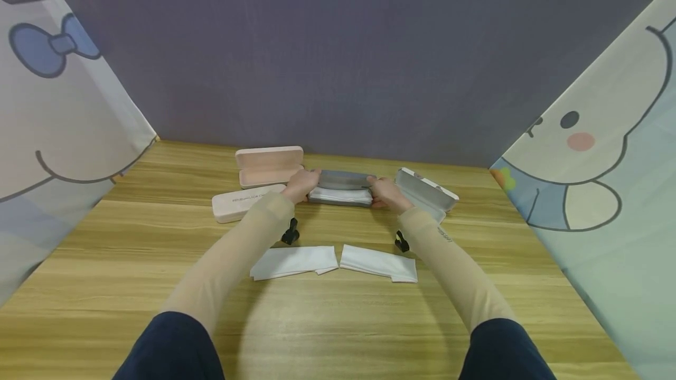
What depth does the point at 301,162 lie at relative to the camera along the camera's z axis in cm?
64.0

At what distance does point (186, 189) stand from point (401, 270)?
0.525m

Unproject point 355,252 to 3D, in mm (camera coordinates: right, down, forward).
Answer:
(32, 143, 488)

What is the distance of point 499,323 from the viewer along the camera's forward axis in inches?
11.34

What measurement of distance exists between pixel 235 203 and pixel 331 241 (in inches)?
8.64

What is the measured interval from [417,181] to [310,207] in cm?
27.0

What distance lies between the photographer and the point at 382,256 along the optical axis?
48.9cm

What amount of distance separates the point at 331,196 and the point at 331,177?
5.8cm

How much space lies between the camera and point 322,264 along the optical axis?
453 millimetres

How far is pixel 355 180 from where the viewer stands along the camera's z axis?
1.961 feet

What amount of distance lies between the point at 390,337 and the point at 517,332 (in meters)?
0.182

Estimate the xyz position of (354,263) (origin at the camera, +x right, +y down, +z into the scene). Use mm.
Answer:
(29, 161, 471)

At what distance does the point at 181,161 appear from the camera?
0.606 metres

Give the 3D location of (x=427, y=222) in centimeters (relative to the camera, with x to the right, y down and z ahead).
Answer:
(14.7, 6.1, 40.3)

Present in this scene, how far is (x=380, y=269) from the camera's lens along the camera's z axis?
467 millimetres

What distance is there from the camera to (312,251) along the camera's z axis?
46.8cm

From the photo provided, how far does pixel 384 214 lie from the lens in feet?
1.868

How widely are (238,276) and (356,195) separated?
0.348 meters
